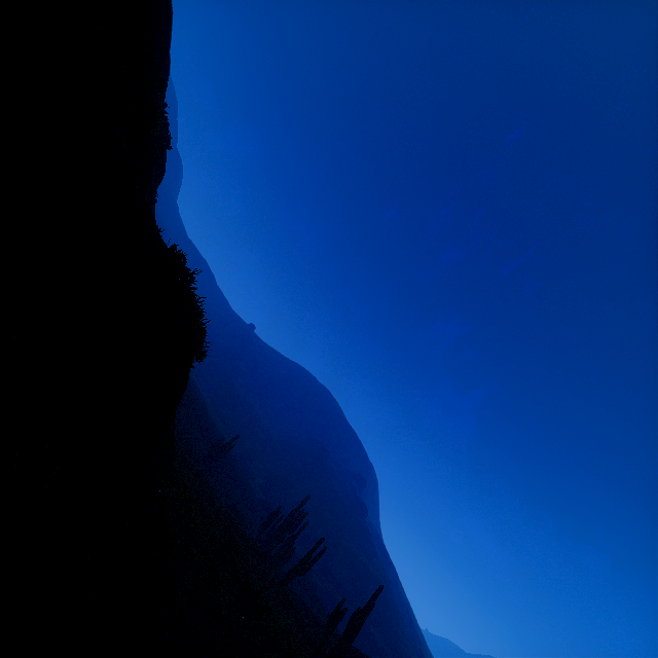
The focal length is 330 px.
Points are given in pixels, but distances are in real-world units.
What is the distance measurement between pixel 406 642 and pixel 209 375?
59.7 metres

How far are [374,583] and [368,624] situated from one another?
8515 millimetres

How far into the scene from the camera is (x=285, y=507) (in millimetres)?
54906

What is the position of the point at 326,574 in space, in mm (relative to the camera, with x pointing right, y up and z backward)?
(-384, -36660, -49188)

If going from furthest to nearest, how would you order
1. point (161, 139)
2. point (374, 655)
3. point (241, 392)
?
1. point (241, 392)
2. point (374, 655)
3. point (161, 139)

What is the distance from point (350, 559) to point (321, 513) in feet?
29.1

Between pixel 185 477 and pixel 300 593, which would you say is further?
pixel 300 593

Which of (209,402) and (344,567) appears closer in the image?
(344,567)

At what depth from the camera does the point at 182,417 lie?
34844 mm

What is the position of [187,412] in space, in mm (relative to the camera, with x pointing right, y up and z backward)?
(-15603, -9248, -36312)

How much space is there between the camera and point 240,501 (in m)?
37.3

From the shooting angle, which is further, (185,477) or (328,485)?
(328,485)

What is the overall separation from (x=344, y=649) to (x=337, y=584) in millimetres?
41370

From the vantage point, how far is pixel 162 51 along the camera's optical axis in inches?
388

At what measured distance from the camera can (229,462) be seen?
40.3 m

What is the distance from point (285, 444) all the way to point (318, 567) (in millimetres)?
27102

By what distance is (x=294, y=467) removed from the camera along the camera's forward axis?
217ft

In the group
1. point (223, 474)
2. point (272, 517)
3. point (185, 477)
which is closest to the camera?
point (185, 477)

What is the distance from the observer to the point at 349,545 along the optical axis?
5731 centimetres

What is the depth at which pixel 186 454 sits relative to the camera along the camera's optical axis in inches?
923

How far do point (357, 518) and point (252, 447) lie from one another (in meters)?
26.5

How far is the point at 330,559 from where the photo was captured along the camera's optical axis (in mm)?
51750

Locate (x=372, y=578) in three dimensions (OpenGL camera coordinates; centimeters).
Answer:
(727, -4147, -5472)
